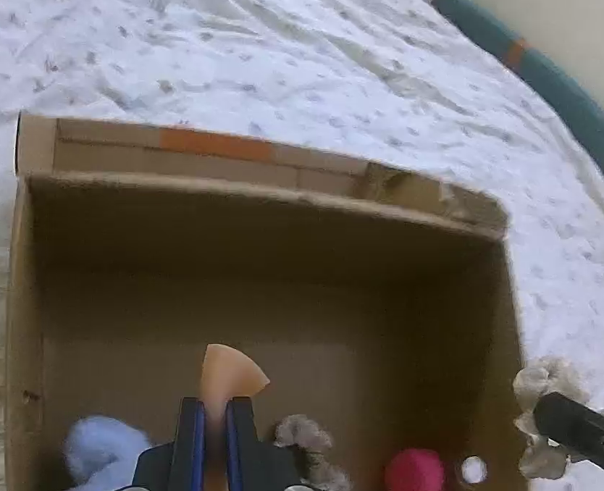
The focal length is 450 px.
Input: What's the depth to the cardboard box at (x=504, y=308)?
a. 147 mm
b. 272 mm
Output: b
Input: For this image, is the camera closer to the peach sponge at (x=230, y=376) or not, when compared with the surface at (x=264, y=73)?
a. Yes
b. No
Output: a
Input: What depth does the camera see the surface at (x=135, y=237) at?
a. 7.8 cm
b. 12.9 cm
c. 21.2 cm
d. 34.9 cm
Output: c
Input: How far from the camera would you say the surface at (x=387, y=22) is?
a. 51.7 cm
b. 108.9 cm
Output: b
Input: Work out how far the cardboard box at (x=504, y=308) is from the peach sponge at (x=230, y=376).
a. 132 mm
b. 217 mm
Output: b
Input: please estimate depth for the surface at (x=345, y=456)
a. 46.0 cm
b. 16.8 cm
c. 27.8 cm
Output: c
